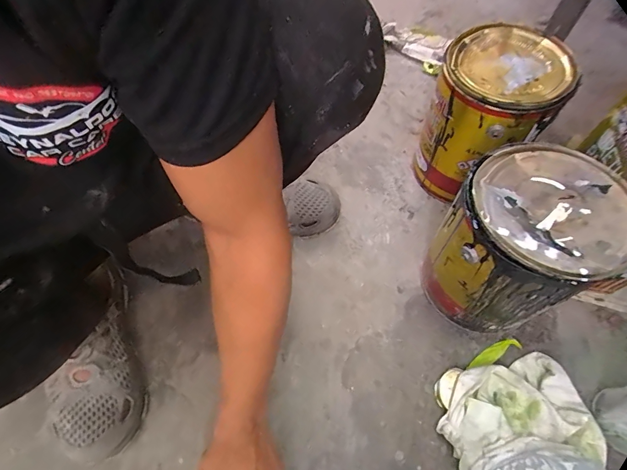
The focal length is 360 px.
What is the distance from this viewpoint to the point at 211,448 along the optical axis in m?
0.363

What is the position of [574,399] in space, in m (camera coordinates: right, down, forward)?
(0.307, 0.194, 0.418)

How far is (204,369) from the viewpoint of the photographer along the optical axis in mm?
498

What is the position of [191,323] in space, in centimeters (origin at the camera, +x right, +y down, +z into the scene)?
(-18.2, 13.2, 52.9)

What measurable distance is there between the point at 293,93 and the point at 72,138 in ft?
0.418

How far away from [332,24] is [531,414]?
1.537 feet

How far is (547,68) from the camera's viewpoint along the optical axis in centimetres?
42.8

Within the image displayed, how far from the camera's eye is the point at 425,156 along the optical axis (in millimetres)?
559

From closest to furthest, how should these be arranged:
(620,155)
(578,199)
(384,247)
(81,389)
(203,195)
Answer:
(203,195), (578,199), (620,155), (81,389), (384,247)

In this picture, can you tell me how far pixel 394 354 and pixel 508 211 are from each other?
0.240 meters

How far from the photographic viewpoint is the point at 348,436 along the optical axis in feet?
1.438

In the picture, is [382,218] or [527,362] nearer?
[527,362]

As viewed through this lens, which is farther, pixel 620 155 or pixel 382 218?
pixel 382 218

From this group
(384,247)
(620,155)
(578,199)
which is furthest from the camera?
(384,247)

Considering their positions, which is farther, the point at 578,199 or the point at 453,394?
the point at 453,394

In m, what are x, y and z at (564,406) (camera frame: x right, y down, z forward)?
(0.294, 0.201, 0.417)

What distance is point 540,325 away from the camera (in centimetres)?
48.1

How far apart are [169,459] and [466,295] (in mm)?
415

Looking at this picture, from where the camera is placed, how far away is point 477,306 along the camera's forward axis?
1.371 ft

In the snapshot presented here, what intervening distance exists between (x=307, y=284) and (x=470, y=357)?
24.1cm

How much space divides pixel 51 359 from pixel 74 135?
27.3 centimetres

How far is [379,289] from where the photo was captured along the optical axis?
0.525 metres

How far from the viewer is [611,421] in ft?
1.312
